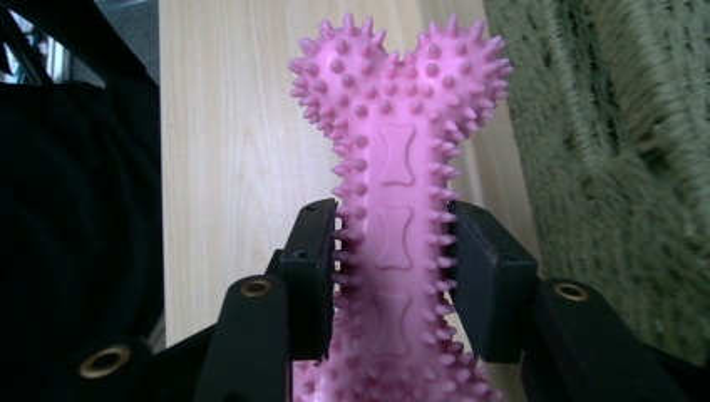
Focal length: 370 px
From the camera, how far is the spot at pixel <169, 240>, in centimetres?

Estimated at 25.2 centimetres.

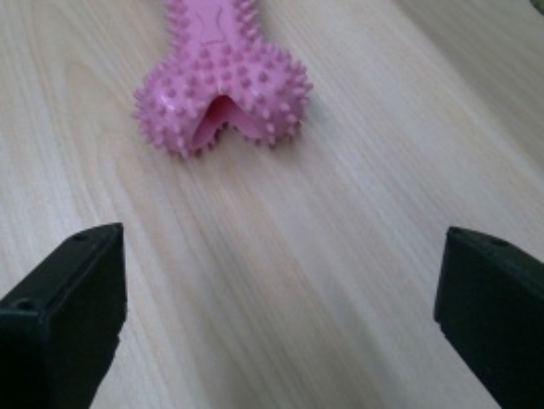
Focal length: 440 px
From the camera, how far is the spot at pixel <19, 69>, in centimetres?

Estimated at 17.8 centimetres.

